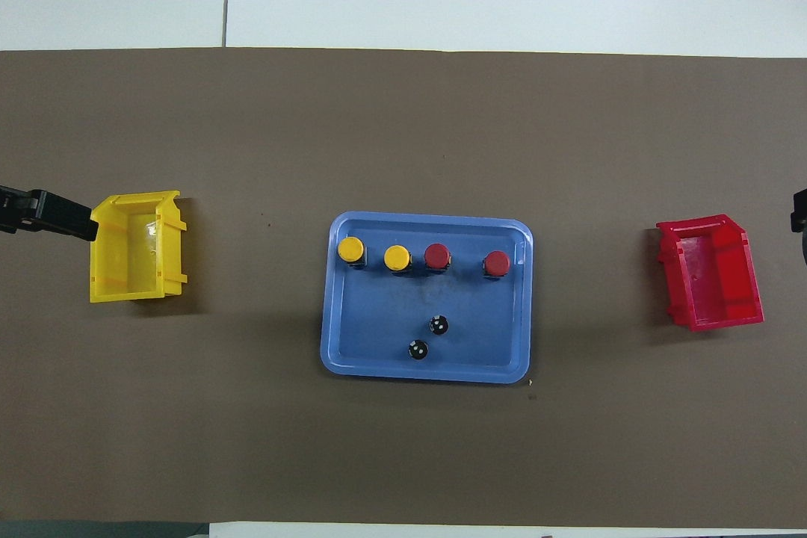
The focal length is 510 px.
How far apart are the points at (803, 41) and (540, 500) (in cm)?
91.8
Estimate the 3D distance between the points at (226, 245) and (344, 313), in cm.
22.9
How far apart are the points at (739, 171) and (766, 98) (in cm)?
13.8
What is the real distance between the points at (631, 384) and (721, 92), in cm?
52.7
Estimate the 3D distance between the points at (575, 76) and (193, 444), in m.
0.881
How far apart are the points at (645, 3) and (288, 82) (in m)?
0.649
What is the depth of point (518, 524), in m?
0.813
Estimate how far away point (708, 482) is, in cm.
81.7
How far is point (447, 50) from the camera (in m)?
0.897
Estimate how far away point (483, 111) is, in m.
0.887
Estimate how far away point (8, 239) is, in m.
0.873
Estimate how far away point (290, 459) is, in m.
0.819
